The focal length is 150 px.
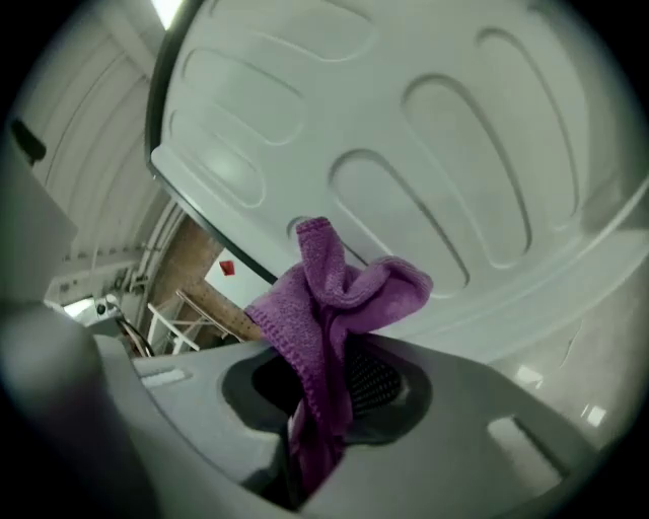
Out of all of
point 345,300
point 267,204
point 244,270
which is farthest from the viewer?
point 244,270

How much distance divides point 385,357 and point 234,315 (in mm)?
2268

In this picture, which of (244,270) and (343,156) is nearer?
(343,156)

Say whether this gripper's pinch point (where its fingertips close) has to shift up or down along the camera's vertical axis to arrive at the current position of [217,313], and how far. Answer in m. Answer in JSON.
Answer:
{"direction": "down", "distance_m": 0.729}

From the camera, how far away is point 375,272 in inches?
3.63

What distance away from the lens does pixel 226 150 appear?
3.56 inches

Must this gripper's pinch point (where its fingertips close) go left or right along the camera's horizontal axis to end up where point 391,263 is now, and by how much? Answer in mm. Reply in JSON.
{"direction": "right", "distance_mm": 46}

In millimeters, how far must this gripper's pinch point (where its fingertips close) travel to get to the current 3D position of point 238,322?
2247

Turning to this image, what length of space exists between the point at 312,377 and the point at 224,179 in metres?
0.159

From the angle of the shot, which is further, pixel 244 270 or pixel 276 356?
pixel 244 270

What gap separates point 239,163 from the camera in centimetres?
9.5

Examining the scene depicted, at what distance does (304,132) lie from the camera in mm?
73

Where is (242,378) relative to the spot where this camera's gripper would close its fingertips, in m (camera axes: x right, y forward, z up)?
(-0.028, -0.059, 0.003)

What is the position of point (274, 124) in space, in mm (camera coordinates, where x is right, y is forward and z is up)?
(-34, 73, 81)

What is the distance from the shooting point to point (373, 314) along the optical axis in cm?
9.0

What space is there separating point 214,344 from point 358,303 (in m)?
1.622

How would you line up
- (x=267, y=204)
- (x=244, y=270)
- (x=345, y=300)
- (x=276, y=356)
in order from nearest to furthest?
(x=276, y=356), (x=345, y=300), (x=267, y=204), (x=244, y=270)

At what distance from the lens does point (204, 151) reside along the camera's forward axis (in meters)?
0.093

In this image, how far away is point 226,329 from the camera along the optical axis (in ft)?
5.597

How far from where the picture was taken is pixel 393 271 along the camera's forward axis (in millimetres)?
92

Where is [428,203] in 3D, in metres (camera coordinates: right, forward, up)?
(0.058, 0.078, 0.031)

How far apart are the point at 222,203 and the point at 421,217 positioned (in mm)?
160

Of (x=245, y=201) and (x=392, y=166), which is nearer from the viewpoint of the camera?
(x=392, y=166)

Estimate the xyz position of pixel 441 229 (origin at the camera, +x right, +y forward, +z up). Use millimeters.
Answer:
(71, 84, 17)

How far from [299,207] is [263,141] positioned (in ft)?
0.170

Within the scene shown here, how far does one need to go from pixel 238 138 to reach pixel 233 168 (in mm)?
24

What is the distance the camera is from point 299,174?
0.297 ft
